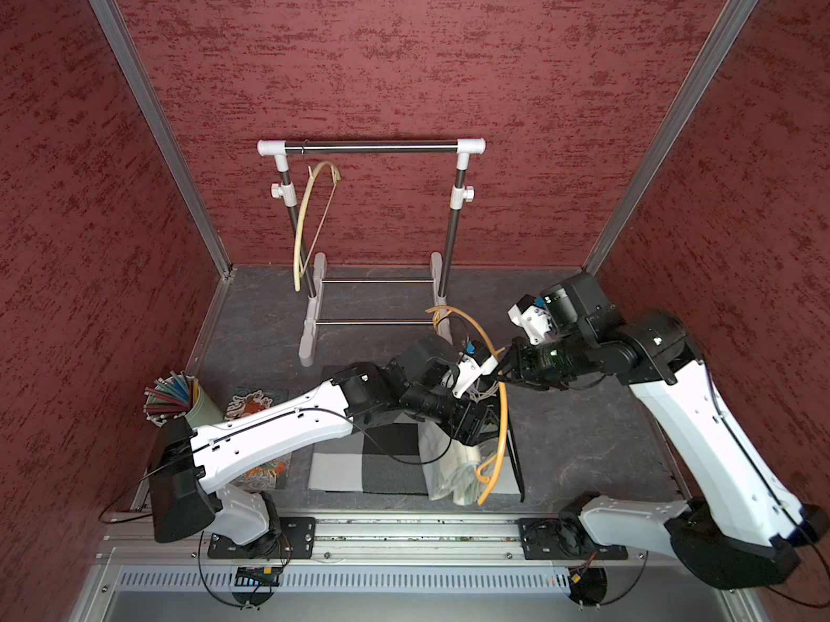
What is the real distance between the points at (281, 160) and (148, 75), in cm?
38.1
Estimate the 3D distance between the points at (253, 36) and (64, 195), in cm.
46.8
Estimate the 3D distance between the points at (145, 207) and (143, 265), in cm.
13.5
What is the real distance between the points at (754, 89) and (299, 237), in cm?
90.0
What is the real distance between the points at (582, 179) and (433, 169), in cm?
40.4
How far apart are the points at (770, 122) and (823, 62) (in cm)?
10.0
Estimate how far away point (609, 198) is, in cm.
107.4
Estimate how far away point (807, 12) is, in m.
0.622
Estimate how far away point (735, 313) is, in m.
0.750
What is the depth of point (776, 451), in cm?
66.8
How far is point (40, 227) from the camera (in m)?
0.608
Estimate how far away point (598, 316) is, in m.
0.466
